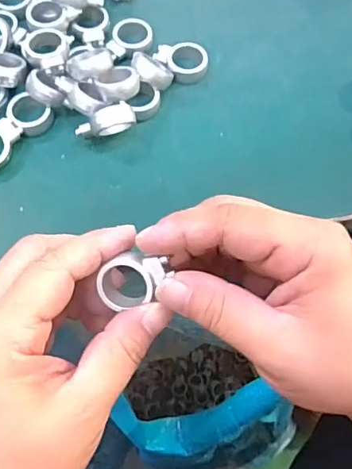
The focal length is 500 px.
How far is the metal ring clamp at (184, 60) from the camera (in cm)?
31.8
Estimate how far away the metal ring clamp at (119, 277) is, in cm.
21.7
